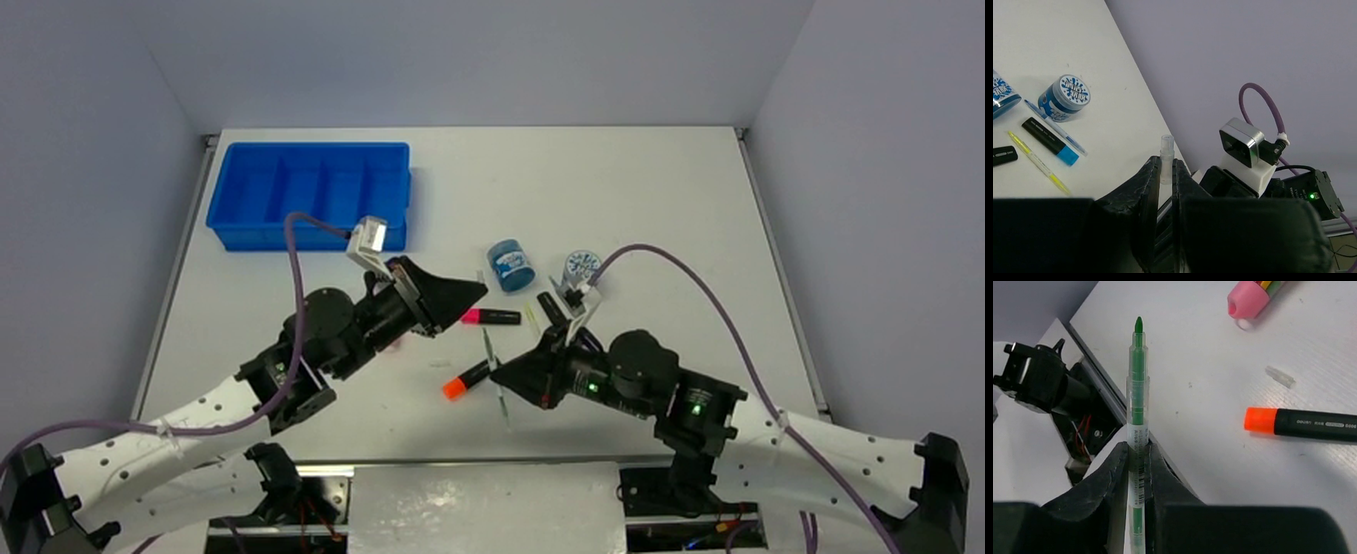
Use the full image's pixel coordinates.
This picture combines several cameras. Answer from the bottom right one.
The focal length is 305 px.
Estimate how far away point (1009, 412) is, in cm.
70.9
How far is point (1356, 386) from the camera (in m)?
0.276
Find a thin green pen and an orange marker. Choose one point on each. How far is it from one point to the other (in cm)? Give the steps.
Thin green pen: at (1138, 394), depth ≈ 13.1 cm
Orange marker: at (1305, 424), depth ≈ 28.0 cm
Difference in the image plane ≈ 15.1 cm
Depth difference = 28.0 - 13.1 = 14.9 cm
Distance = √(difference in the image plane² + depth difference²) = √(15.1² + 14.9²) = 21.2 cm
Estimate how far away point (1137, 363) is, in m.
0.127
